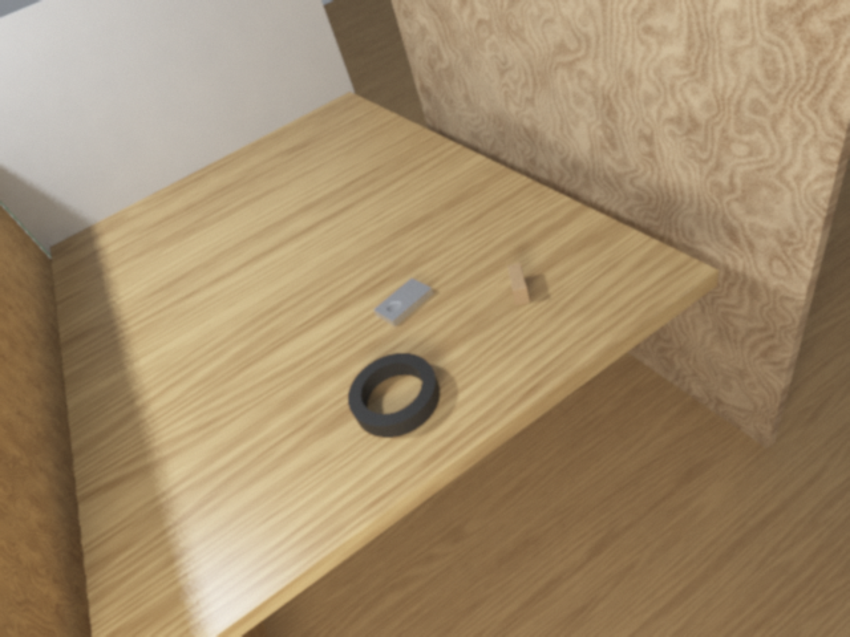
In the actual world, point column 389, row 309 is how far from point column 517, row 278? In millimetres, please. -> ~185 mm
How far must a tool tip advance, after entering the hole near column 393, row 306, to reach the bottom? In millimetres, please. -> ~5 mm
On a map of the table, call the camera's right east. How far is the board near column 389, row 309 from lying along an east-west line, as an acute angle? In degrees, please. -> ~43 deg
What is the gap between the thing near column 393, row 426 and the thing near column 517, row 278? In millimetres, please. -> ~147 mm
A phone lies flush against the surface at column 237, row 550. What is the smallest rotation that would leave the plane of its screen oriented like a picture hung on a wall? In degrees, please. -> ~90 deg
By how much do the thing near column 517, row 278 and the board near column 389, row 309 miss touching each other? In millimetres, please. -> ~111 mm
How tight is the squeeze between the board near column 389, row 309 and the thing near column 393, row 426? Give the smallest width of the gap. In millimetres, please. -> ~74 mm
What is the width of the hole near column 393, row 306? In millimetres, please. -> ~22 mm
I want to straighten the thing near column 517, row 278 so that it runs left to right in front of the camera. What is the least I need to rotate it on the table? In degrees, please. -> ~89 deg
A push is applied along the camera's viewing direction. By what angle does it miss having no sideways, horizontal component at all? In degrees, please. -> ~48 deg
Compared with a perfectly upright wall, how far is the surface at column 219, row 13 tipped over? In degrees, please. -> ~0 deg
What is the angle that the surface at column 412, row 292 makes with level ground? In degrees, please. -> ~1 deg
